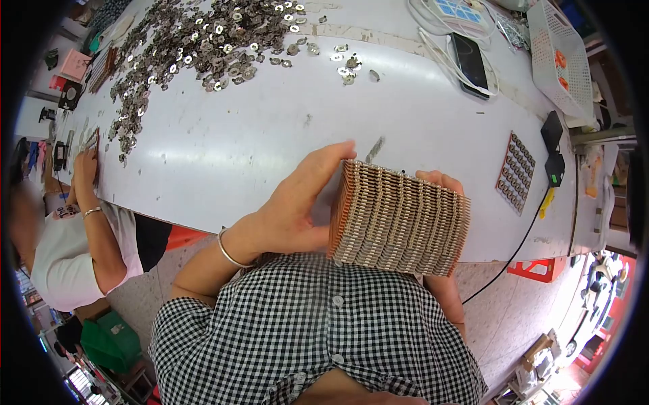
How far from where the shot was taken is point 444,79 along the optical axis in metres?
0.293

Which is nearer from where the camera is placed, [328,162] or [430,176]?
[328,162]

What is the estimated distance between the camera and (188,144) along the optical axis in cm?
30.1

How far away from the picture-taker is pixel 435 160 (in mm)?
299

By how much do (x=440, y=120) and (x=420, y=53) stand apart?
0.143m

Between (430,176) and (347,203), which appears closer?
(347,203)

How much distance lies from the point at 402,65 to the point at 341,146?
0.243m

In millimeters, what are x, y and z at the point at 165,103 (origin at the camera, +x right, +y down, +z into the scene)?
(-331, -197, 300)

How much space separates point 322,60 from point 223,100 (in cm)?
18.3

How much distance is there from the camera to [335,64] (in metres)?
0.294

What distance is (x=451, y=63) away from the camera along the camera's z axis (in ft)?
0.932

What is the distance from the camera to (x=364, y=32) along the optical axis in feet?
0.954

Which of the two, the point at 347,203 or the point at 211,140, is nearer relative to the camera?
the point at 347,203

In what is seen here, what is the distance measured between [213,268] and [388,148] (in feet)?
1.011

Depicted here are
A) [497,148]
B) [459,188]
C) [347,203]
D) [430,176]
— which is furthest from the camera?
[497,148]

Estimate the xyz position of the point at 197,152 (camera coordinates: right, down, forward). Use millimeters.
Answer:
(-221, -81, 301)

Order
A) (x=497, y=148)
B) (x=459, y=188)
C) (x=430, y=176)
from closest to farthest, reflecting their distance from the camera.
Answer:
(x=459, y=188) < (x=430, y=176) < (x=497, y=148)

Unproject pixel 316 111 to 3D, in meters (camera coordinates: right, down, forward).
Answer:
(-0.015, -0.134, 0.299)

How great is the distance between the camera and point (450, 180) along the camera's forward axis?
0.598ft

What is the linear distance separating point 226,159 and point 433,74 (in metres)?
0.390

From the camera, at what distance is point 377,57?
0.964 feet

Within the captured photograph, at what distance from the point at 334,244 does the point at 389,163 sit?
0.631 feet

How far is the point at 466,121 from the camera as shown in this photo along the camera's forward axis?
29.4 cm
